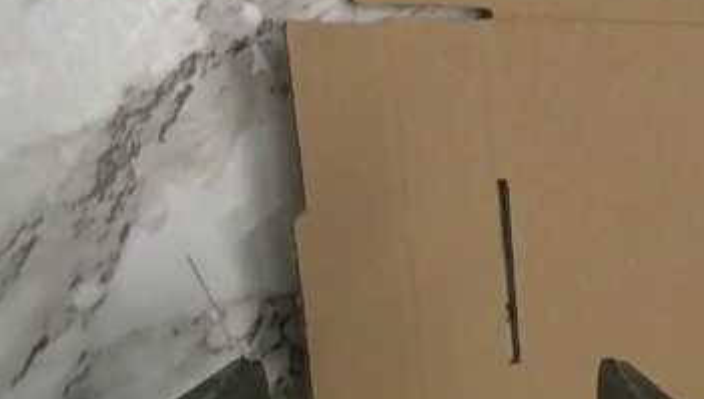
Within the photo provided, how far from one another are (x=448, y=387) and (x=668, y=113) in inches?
4.76

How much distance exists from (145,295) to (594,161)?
136 mm

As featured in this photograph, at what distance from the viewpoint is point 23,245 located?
0.163 meters

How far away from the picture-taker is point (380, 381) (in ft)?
0.663

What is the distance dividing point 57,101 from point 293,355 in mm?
70

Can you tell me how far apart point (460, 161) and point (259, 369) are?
0.095 m

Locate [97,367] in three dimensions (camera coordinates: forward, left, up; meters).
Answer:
(0.169, 0.047, -0.032)

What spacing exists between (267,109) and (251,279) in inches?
1.44

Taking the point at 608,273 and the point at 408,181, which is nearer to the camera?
the point at 408,181

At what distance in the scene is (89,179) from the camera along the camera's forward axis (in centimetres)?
17.0

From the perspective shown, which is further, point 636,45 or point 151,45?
point 636,45

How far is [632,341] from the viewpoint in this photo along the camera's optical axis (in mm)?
258

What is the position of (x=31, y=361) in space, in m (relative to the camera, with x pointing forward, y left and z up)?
(0.162, 0.057, -0.029)

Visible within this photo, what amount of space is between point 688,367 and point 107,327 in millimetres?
192

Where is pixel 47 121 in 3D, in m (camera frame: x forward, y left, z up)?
(0.166, 0.054, 0.014)

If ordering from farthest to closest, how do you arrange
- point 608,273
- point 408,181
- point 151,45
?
point 608,273 > point 408,181 > point 151,45

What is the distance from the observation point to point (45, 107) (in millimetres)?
166

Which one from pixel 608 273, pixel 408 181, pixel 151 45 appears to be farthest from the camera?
pixel 608 273

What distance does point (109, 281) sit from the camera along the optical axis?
0.560 ft

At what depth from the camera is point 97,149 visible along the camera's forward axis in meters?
0.171

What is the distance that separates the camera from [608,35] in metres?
0.253

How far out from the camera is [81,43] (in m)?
0.170
